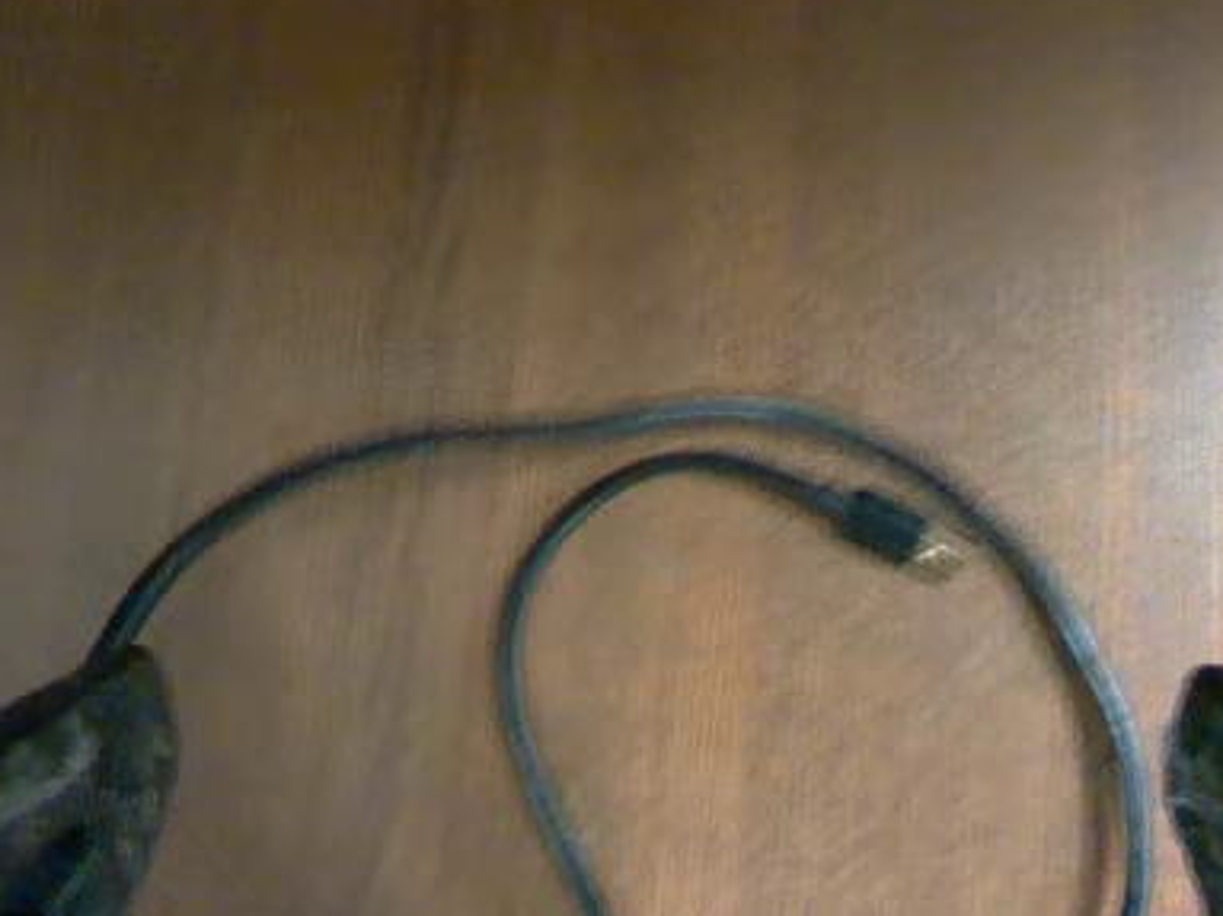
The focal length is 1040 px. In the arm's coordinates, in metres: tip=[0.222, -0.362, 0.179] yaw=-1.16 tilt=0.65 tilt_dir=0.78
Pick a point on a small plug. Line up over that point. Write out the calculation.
Small plug: at (876, 525)
Going straight down, the gripper lands at: (872, 598)
Gap right in the image ≈ 0.002 m
Gap up in the image ≈ 0.019 m
Image right, in the arm's axes = (cos(yaw), sin(yaw)) = (cos(-1.16), sin(-1.16)) = (0.399, -0.917)
Image up, in the arm's axes = (-sin(yaw), cos(yaw)) = (0.917, 0.399)
Move = gap right · image right + gap up · image up = 0.002 · (0.399, -0.917) + 0.019 · (0.917, 0.399) = (0.018, 0.006) m
New position = tip + move = (0.222, -0.362) + (0.018, 0.006) = (0.240, -0.356) m
Distance to move = √(0.018² + 0.006²) = 0.019 m
Lined up before moving (within 0.02 m)? 0.019 < 0.02, so yes
